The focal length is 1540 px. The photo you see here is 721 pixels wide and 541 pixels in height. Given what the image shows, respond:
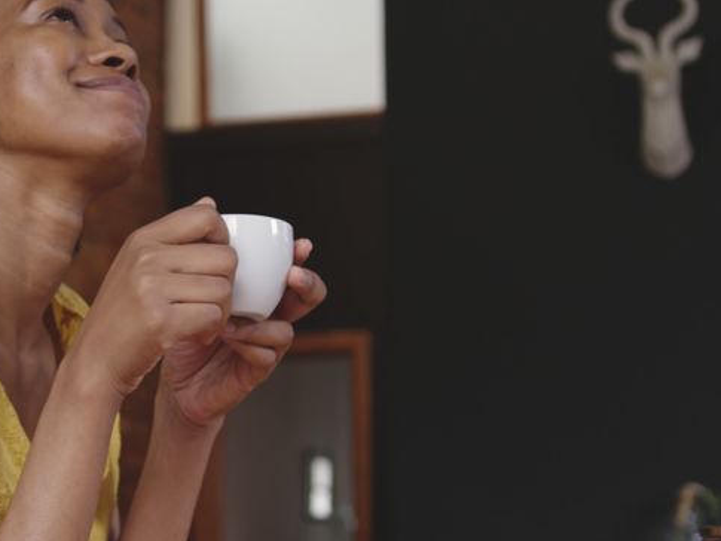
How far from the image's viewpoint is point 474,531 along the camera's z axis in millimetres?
5232

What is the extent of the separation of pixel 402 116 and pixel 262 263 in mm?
4533

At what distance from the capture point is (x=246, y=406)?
948cm

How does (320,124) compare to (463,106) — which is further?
(320,124)

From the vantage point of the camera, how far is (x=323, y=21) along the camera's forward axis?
8.75 metres

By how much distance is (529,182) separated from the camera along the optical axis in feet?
17.5

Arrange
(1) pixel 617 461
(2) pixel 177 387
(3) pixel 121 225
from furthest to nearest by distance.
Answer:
(3) pixel 121 225, (1) pixel 617 461, (2) pixel 177 387

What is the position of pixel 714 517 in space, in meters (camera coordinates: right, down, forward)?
(1.07, 0.75, 4.80)

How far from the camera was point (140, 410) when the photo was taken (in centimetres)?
777

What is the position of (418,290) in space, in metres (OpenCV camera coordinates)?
(0.20, 0.07, 5.39)

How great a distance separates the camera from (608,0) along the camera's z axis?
5.32 m

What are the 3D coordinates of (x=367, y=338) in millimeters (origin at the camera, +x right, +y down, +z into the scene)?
(38, 360, 8230)

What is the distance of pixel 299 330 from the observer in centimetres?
846

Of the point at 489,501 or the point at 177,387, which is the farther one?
the point at 489,501

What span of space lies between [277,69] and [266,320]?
25.2 ft

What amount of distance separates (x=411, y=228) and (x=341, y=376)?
4875 millimetres

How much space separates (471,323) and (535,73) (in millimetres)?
878

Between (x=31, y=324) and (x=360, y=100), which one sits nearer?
(x=31, y=324)

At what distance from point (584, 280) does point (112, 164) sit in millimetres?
4152

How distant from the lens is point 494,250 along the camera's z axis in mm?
5341

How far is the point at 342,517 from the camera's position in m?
10.2

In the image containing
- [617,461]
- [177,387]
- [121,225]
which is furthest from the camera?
[121,225]

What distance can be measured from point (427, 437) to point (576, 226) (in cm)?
87
